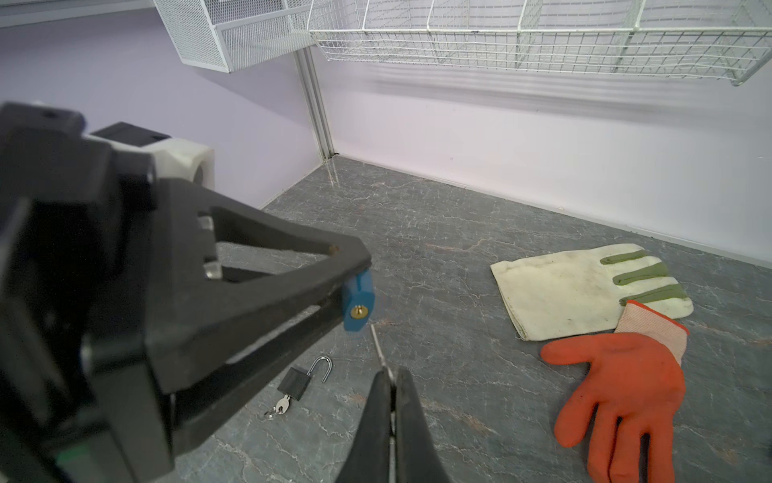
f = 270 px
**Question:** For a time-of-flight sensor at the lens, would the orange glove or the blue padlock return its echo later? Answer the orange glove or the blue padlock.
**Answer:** the orange glove

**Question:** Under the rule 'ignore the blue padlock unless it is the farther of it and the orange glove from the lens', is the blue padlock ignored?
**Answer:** yes

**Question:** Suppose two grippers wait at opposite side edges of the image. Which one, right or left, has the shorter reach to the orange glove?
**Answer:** right

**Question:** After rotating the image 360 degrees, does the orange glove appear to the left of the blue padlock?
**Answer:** no

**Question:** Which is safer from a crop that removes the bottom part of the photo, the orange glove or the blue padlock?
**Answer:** the blue padlock

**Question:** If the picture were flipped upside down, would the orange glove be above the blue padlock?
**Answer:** yes

